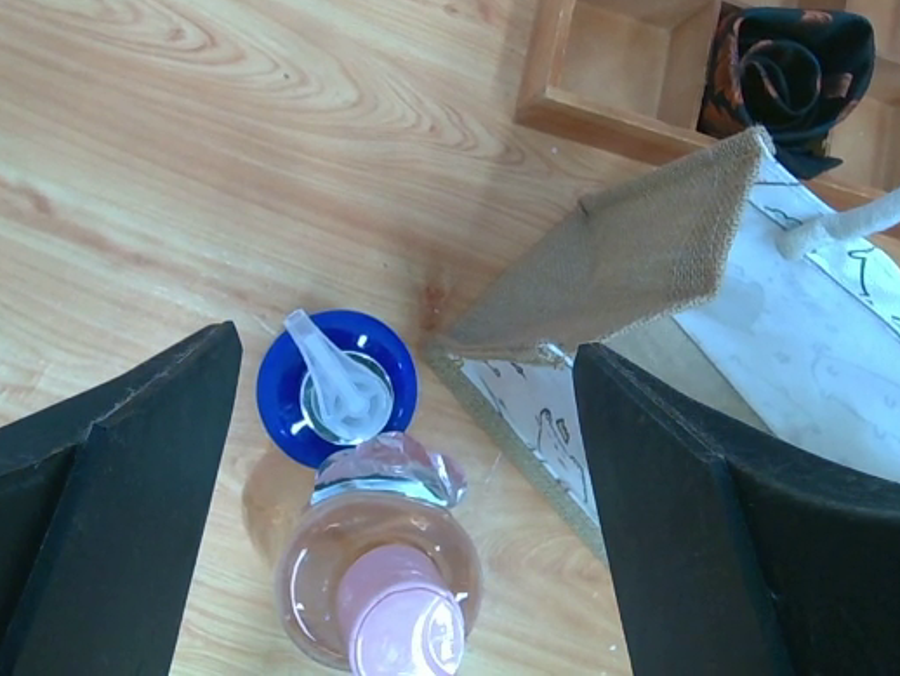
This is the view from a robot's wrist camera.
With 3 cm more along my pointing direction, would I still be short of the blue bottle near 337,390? no
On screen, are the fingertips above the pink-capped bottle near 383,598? yes
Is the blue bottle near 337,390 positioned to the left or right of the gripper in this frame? left
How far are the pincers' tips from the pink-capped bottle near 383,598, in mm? approximately 63 mm
